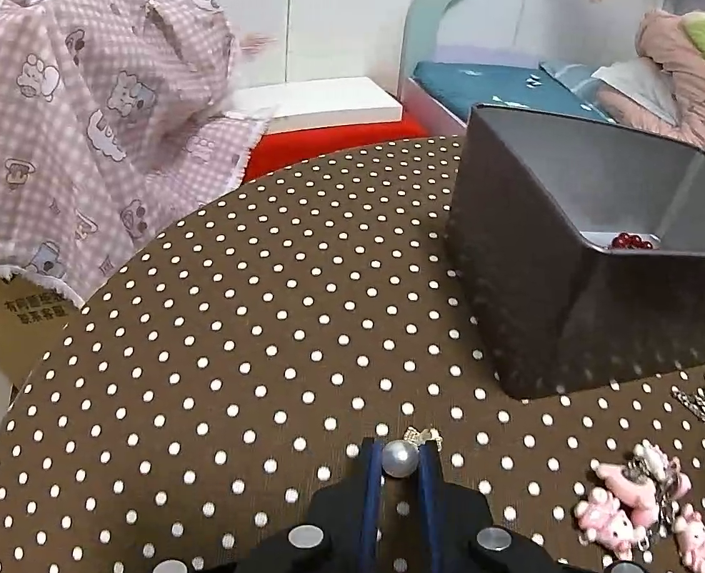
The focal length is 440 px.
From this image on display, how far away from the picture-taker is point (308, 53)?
4.057ft

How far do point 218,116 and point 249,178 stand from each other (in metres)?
0.188

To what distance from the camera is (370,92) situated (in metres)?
1.213

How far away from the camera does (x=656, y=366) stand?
0.144 m

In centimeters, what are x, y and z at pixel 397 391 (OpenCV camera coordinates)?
(1.5, 3.5, 14.3)

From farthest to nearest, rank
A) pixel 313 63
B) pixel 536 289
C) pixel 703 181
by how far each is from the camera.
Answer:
pixel 313 63, pixel 703 181, pixel 536 289

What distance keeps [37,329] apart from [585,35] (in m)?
1.966

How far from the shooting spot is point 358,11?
3.848 ft

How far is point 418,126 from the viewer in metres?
1.178

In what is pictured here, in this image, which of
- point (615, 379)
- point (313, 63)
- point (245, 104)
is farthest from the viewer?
point (313, 63)

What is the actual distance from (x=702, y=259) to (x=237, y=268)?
0.572 feet

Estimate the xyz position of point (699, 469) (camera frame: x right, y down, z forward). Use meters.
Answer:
(0.131, 0.066, 0.116)

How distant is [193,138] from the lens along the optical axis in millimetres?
990

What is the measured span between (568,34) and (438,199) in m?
1.641

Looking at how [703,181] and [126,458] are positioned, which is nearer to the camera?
[126,458]

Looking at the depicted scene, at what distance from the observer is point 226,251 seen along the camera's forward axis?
19.3cm

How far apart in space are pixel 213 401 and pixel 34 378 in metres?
0.083

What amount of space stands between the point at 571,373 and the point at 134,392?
15.3 centimetres

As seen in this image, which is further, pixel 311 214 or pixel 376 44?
pixel 376 44

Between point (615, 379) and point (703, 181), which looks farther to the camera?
point (703, 181)

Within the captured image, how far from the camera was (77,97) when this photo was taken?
1.589ft

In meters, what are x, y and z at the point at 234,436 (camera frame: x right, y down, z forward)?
(-0.038, 0.046, 0.130)

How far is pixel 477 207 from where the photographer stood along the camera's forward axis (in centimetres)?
15.9
